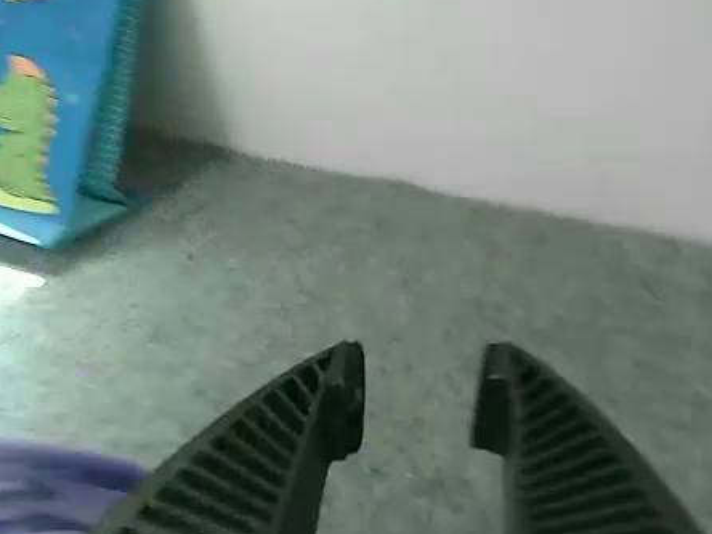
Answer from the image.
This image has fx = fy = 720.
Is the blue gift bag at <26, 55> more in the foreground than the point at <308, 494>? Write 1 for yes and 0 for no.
0
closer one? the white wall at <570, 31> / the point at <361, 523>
point at <361, 523>
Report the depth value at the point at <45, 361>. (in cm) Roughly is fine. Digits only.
44
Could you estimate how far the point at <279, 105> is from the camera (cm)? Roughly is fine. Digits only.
57
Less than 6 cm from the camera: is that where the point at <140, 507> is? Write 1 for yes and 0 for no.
0
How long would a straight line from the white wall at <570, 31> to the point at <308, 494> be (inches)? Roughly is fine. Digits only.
15
